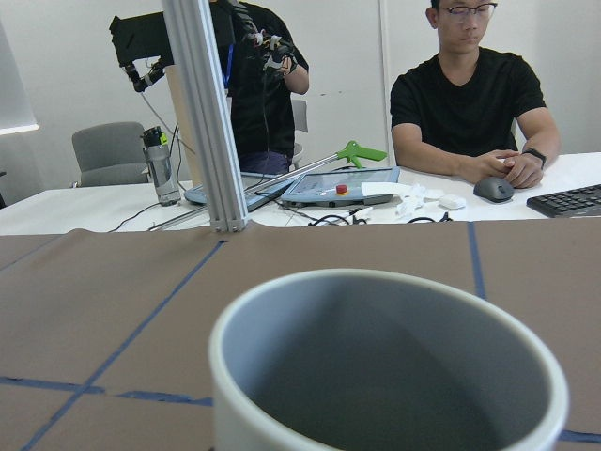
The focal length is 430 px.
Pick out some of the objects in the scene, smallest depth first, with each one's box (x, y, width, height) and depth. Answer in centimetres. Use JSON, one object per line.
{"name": "aluminum extrusion post", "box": [162, 0, 87, 231], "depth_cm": 63.3}
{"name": "black keyboard", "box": [527, 184, 74, 33], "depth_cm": 87.7}
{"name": "black computer mouse", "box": [473, 177, 41, 26], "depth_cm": 99.2}
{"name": "red emergency stop button", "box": [336, 184, 12, 11], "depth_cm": 109.1}
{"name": "blue tablet device", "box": [281, 166, 119, 42], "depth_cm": 109.3}
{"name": "clear water bottle", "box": [143, 126, 38, 80], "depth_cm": 126.9}
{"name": "green reacher grabber tool", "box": [335, 141, 52, 28], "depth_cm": 127.7}

